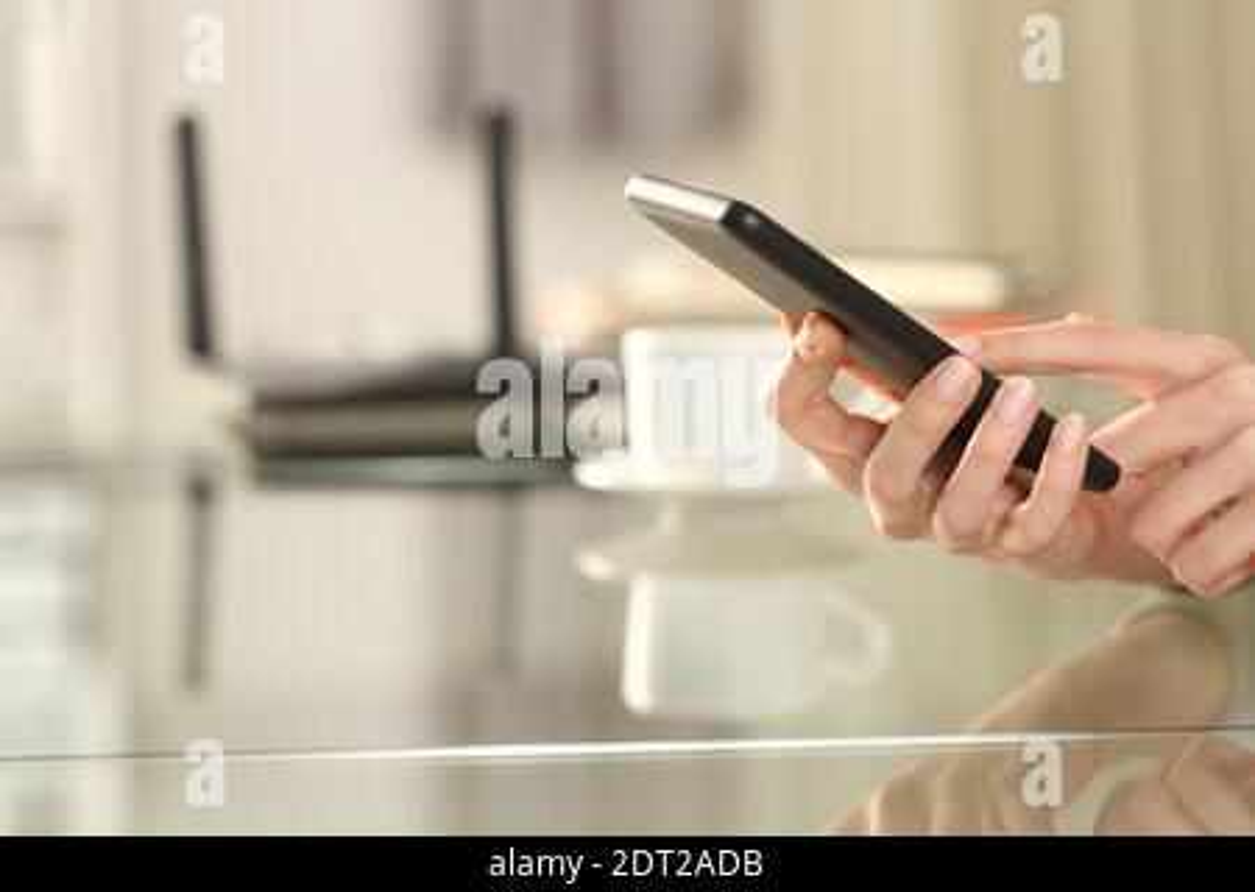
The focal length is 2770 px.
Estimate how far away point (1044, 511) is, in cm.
71.3
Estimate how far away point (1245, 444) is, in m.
0.738
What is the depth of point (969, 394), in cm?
69.0
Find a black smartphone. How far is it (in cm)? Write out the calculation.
Pixel: (838, 299)
Endpoints: (637, 177), (1111, 483)
Span in pixels = sqrt((1111 - 637)^2 + (483 - 177)^2) = 564 px
Actual span: about 13.5 cm
Depth = focal length * actual span / span in pixels = 2770 * 13.5 / 564 = 66.3 cm
